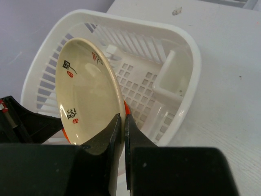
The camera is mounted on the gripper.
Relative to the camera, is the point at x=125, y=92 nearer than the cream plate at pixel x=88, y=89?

no

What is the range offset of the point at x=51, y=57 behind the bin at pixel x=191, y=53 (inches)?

around 8.1 in

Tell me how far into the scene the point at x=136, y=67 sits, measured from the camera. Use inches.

around 18.1 in

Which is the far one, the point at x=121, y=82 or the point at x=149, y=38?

the point at x=121, y=82

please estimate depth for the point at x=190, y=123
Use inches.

around 14.4 in

